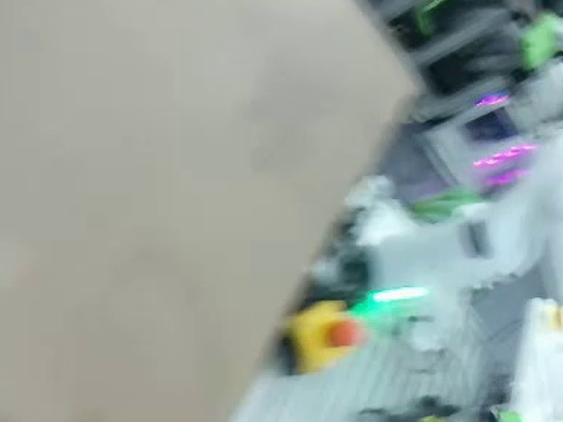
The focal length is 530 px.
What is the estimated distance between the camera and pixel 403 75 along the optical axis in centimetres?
88.3

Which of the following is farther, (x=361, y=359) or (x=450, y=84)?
(x=450, y=84)

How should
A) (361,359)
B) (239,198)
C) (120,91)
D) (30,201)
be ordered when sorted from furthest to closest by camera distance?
(361,359) > (239,198) > (120,91) > (30,201)

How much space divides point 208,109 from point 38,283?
26.3cm

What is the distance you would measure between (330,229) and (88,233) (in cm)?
29.9

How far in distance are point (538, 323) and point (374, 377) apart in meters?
0.465

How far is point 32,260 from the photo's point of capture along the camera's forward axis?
15.40 inches

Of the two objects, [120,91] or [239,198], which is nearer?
[120,91]

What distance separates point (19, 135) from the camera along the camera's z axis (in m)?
0.413

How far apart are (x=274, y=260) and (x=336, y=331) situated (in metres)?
0.168

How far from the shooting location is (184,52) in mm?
561

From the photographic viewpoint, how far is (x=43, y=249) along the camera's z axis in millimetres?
399

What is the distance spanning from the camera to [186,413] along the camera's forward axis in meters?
0.436

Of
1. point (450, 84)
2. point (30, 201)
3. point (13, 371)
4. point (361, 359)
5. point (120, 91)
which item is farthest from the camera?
point (450, 84)

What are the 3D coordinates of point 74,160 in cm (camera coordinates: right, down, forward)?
(-18.1, -4.8, 44.2)

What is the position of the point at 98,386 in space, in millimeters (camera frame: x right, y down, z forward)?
(-150, 136, 393)

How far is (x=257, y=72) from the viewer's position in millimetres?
627

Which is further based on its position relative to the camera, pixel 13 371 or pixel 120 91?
pixel 120 91

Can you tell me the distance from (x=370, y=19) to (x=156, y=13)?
430 mm

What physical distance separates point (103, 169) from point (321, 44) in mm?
401

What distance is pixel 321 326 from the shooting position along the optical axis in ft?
2.222

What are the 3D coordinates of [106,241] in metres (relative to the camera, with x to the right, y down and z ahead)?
(-0.151, 0.023, 0.440)

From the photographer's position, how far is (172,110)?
52.9 cm
